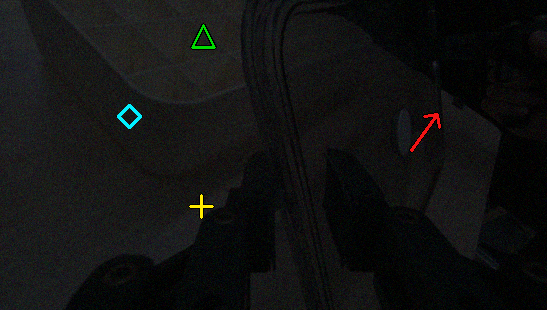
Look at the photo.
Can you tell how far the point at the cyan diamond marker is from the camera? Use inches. Approx. 6.6 inches
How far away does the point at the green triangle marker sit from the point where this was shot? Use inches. Approx. 10.6 inches
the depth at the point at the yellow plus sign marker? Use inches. Approx. 7.9 inches
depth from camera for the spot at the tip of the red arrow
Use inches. Approx. 13.1 inches
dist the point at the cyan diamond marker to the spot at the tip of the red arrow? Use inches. Approx. 12.9 inches
